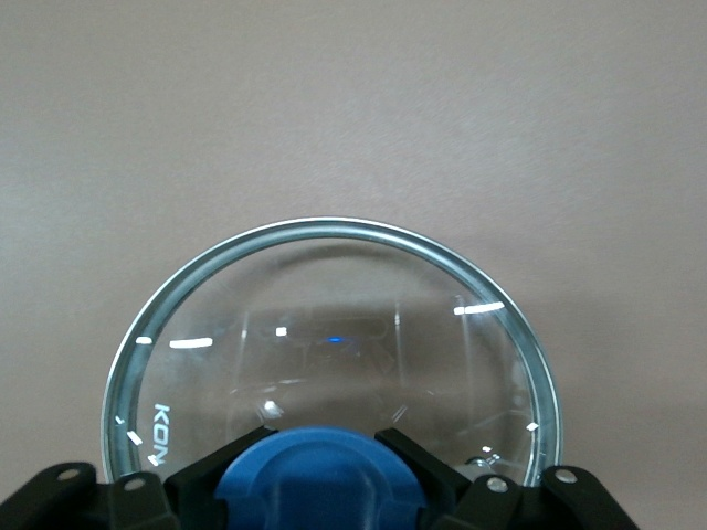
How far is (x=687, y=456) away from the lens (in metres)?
0.188

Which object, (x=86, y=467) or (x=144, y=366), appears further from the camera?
(x=144, y=366)

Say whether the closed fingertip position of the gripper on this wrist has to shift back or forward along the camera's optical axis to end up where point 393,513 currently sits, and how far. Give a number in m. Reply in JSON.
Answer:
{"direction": "back", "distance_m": 0.073}

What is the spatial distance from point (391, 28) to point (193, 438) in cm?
20.3

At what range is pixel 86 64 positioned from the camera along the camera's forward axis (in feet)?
0.664

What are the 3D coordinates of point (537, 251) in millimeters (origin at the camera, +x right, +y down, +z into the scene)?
(80, -8, 190)

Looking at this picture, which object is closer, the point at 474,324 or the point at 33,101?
the point at 474,324

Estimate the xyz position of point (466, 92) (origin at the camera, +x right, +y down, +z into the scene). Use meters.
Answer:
(0.049, -0.079, 0.189)

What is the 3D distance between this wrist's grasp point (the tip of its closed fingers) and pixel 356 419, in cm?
2.0

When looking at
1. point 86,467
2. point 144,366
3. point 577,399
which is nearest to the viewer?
point 86,467

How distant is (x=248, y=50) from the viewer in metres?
0.196

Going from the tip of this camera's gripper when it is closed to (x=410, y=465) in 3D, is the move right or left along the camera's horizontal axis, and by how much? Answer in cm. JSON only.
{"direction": "right", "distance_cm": 2.5}

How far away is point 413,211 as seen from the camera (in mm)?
193

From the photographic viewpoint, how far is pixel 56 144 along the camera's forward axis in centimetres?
20.5

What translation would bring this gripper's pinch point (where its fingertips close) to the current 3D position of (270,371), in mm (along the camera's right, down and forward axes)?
(-27, -18, 21)

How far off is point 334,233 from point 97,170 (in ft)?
0.405

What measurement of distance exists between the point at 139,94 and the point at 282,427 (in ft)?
0.552

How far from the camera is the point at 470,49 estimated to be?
18.8 centimetres

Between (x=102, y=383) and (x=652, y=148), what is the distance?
0.277 meters

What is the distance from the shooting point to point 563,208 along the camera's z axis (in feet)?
0.618

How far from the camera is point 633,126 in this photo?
185 mm

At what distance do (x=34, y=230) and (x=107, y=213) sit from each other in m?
0.039

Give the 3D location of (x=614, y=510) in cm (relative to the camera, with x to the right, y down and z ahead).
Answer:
(5.5, 5.1, 9.0)

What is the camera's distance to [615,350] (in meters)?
0.189

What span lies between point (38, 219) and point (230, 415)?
0.136 m

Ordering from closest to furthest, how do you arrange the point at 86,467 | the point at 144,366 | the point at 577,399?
the point at 86,467 → the point at 144,366 → the point at 577,399

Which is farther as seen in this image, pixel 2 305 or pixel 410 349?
pixel 2 305
